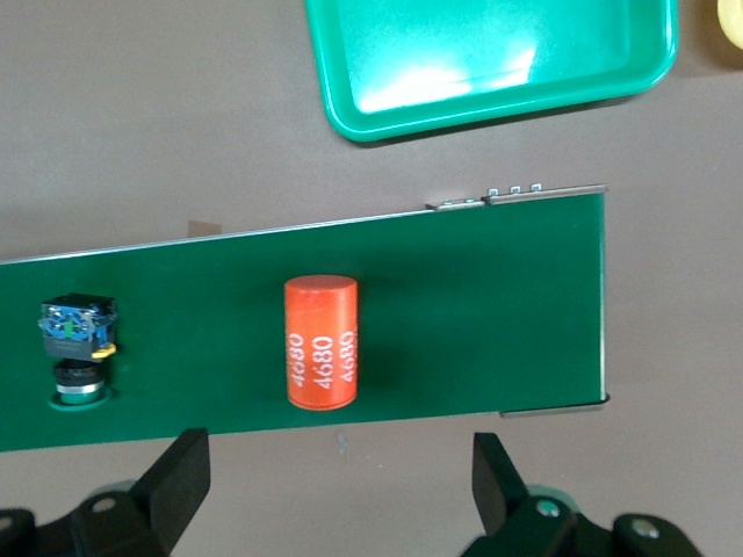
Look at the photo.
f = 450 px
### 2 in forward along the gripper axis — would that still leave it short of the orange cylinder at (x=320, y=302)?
yes

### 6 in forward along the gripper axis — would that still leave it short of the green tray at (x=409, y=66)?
yes

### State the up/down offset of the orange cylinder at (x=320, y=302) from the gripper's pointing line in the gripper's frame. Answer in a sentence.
In the end effector frame, the vertical misalignment between the approach axis and the orange cylinder at (x=320, y=302) is 1.5 in up.

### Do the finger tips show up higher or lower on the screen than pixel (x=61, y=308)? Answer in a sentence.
In the shot, the finger tips appear lower than pixel (x=61, y=308).

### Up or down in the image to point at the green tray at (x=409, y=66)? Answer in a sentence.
The gripper, to aim squarely at the green tray at (x=409, y=66), must move in the image up.

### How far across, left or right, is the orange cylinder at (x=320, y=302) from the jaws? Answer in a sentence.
With respect to the gripper tips, the lateral displacement of the orange cylinder at (x=320, y=302) is 0.7 in left.

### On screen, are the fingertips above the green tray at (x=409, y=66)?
No.

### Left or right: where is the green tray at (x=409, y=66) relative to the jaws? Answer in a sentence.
To bring the tool in line with the green tray at (x=409, y=66), nudge it right.

